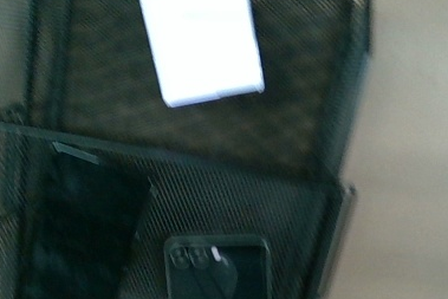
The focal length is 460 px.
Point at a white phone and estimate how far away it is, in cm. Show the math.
Location: (202, 33)
Endpoints: (149, 44), (253, 24)
Size in pixels = sqrt((253 - 149)^2 + (44 - 24)^2) = 106 px
Physical size ≈ 9.3 cm
Distance = focal length * physical size / size in pixels = 460 * 9.3 / 106 = 40.4 cm
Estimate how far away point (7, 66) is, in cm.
31.4
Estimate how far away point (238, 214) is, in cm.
43.0
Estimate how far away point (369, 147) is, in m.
0.431
